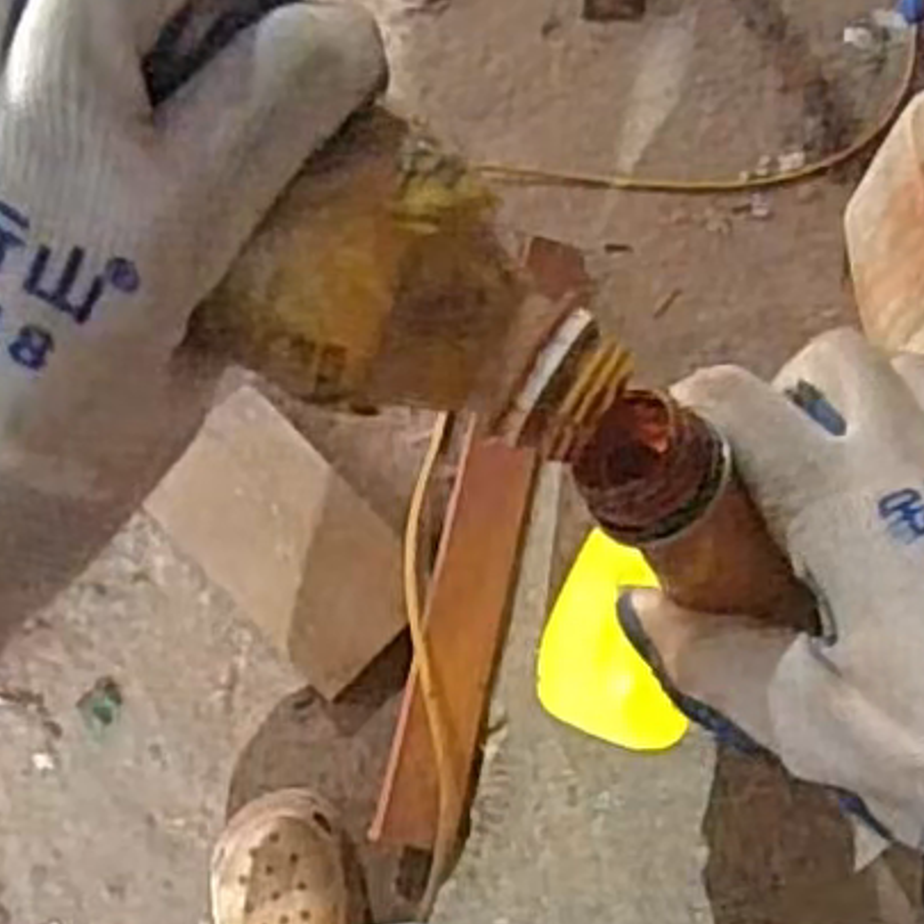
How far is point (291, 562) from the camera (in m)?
1.277
